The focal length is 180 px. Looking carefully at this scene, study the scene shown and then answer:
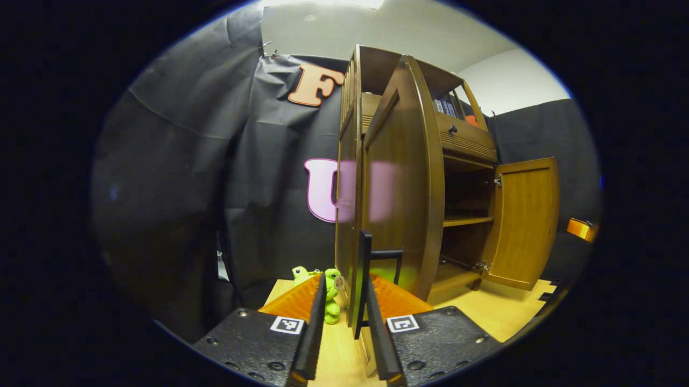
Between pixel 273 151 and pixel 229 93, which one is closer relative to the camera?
pixel 229 93

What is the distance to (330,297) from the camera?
0.42m

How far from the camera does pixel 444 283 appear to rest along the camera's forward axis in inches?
20.16

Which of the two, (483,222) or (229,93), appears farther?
(483,222)

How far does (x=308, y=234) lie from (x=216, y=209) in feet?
1.35

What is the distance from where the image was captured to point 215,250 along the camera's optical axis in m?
0.43

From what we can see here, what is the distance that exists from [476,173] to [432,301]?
2.066ft

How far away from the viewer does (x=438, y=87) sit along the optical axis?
661 millimetres

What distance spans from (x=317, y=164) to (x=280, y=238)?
0.40 metres

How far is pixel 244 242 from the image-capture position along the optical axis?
0.53 metres

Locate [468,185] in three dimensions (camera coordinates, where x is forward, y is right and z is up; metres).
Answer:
(0.627, 0.557, 0.057)

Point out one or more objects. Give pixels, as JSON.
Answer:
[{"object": "green plush toy", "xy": [329, 301]}]

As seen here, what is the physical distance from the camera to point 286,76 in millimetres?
641

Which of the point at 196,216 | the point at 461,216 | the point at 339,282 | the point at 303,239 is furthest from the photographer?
the point at 303,239

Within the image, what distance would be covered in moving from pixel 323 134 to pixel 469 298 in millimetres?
1061

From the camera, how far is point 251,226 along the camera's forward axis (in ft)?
1.80

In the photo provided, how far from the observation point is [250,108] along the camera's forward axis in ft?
1.68

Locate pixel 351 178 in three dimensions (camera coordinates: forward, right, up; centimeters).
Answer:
(43.1, 2.0, 5.4)
